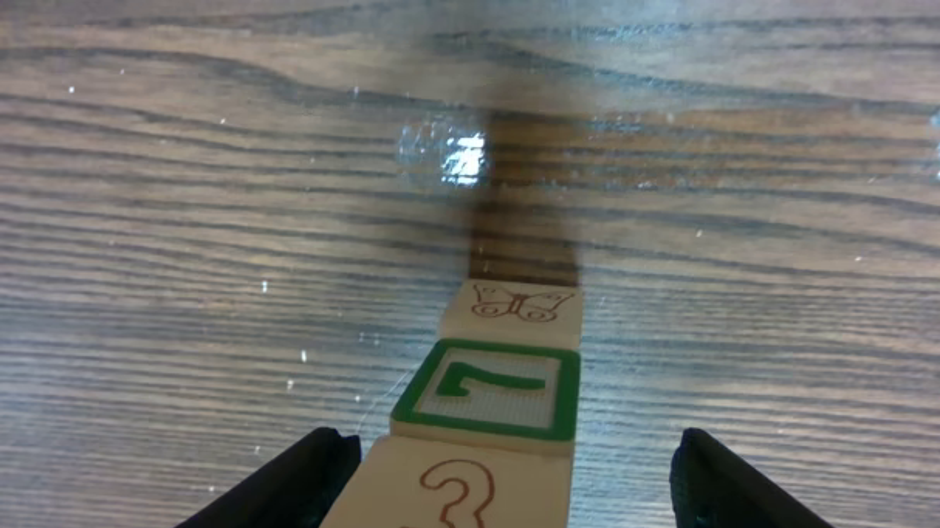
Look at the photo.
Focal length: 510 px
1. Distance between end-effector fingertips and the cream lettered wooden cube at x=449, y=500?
About 26 millimetres.
